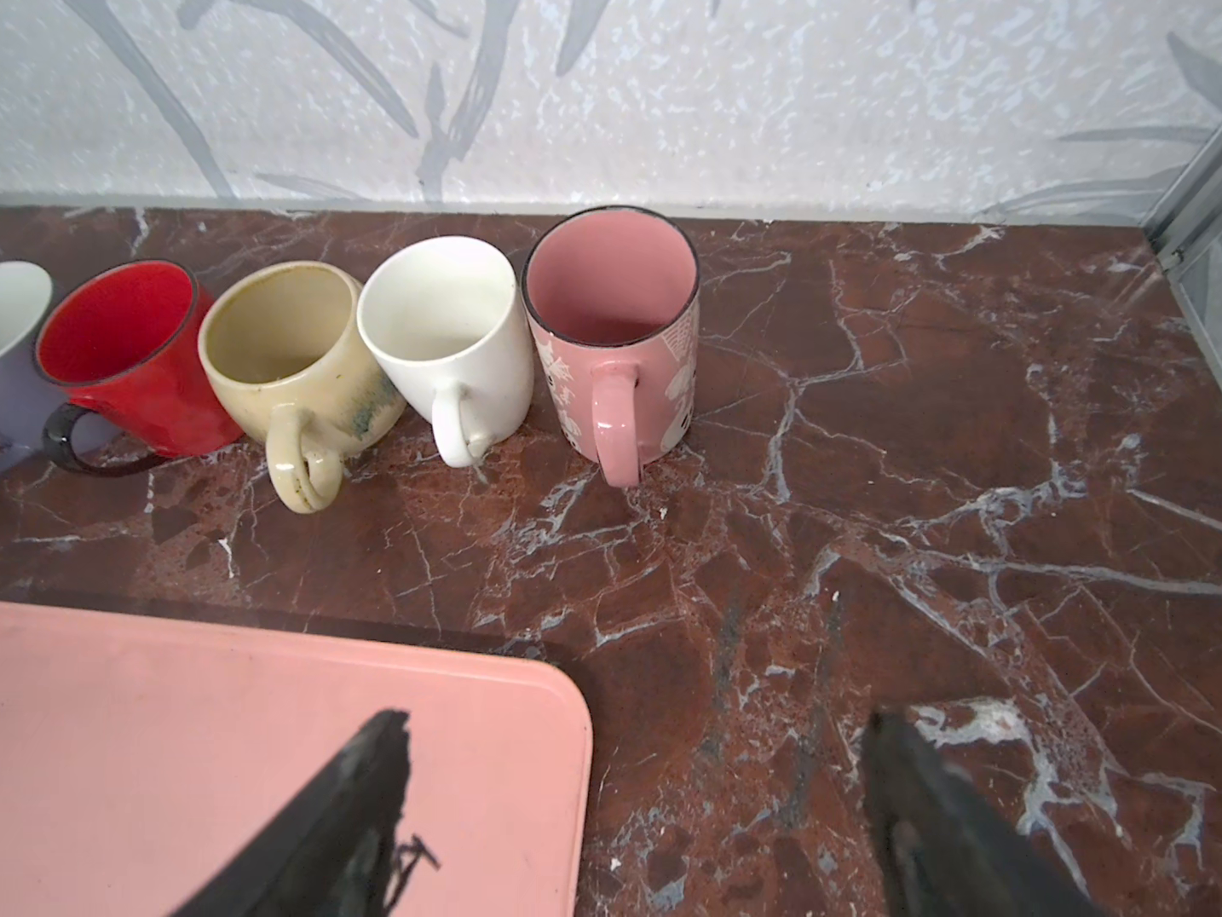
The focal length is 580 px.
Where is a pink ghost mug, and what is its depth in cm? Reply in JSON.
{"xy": [613, 275], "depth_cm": 32.4}
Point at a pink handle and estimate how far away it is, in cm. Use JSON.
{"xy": [613, 375], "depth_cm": 25.7}
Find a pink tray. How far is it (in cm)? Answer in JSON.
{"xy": [67, 755], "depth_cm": 28.9}
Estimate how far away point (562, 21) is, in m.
0.40
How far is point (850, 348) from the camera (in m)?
0.39
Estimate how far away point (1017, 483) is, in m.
0.34
